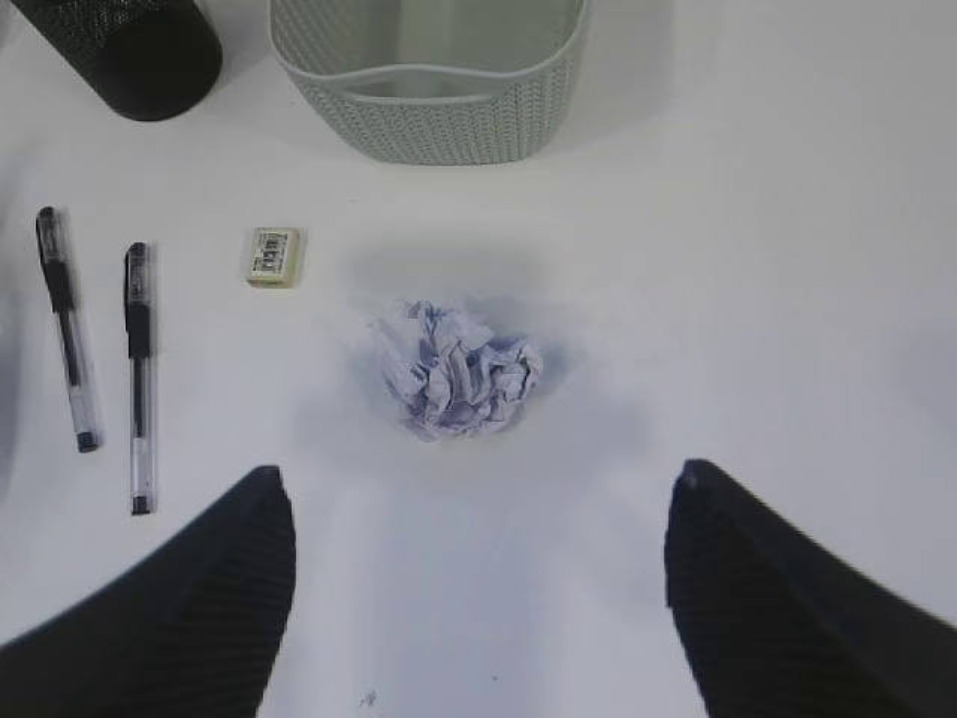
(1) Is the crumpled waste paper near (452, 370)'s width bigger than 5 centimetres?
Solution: yes
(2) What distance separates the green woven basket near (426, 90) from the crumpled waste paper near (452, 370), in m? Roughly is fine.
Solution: approximately 0.13 metres
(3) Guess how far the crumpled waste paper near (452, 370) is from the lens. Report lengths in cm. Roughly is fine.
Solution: approximately 33 centimetres
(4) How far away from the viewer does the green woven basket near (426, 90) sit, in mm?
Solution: approximately 332 millimetres
